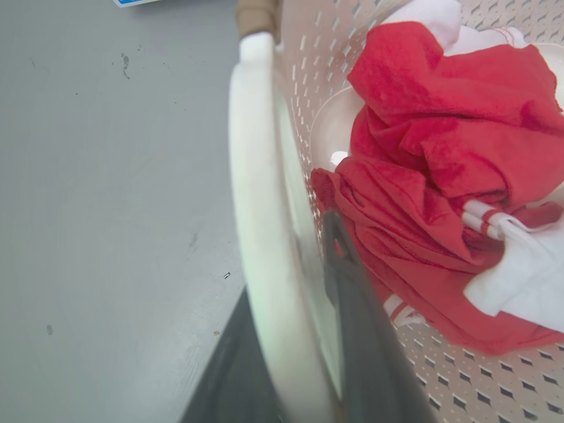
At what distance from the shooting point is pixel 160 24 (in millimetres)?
453

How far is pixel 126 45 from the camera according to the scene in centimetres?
45.6

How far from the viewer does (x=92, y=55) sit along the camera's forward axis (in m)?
0.459

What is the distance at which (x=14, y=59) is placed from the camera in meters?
0.478

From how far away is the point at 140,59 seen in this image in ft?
1.476

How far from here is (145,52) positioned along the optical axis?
1.484 feet

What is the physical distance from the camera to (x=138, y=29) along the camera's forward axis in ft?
1.499
